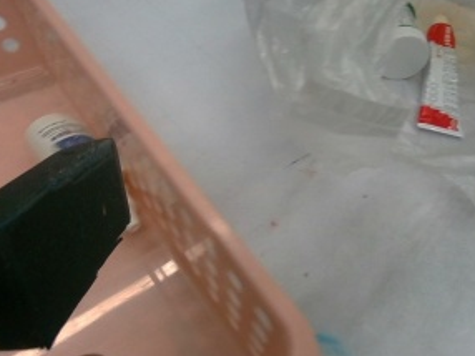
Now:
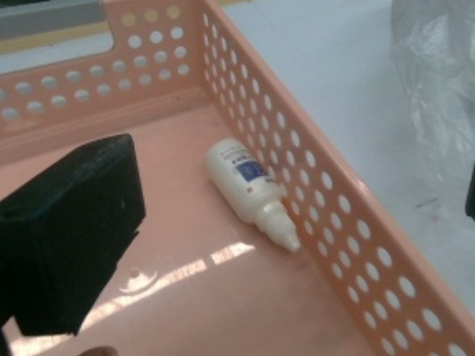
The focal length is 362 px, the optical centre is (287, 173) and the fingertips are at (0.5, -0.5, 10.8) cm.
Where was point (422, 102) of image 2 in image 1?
[270, 41]
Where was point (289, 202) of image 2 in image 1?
[129, 175]
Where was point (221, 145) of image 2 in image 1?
[40, 122]
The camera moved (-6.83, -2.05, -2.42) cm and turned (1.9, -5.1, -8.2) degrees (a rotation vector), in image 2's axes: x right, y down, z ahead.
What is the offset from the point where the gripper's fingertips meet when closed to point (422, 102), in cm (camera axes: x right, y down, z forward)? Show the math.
In image 1: (270, 41)
Lens distortion: small
Corrected for the turn = (270, 41) rotated by (-1.9, 5.1, 8.2) degrees = (320, 55)
Shift in x = 320 - 422 = -102 px
Pixels from centre = 320 - 287 = 33 px
Depth = (focal length * move right - pixels from centre * move ahead) / shift = (362 * (-6.83) - 33 * (-2.42)) / (-102) = (-2472.46 - (-79.86)) / (-102) = -2392.6 / (-102) = 23.5 cm
Right of the camera = (x - centre x) * depth / focal length = (422 - 287) * 23.5 / 362 = 8.8 cm
Down from the camera = (y - centre y) * depth / focal length = (102 - 173) * 23.5 / 362 = -4.6 cm
From the fingertips = (right, down, depth) - fingertips = (8.8, -4.6, 23.5) - (0.5, -0.5, 10.8) = (8.3, -4.1, 12.7) cm
Between the fingers? no
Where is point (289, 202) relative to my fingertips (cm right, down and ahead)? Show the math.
In image 1: (129, 175)
Lens distortion: small
Corrected for the turn = (129, 175) rotated by (-1.9, 5.1, 8.2) degrees = (166, 167)
Shift in x = 166 - 289 = -123 px
Pixels from centre = 166 - 287 = -121 px
Depth = (focal length * move right - pixels from centre * move ahead) / shift = (362 * (-6.83) - (-121) * (-2.42)) / (-123) = (-2472.46 - 292.82) / (-123) = -2765.28 / (-123) = 22.5 cm
Right of the camera = (x - centre x) * depth / focal length = (289 - 287) * 22.5 / 362 = 0.1 cm
Down from the camera = (y - centre y) * depth / focal length = (202 - 173) * 22.5 / 362 = 1.8 cm
From the fingertips = (right, down, depth) - fingertips = (0.1, 1.8, 22.5) - (0.5, -0.5, 10.8) = (-0.4, 2.3, 11.7) cm
Between the fingers? no
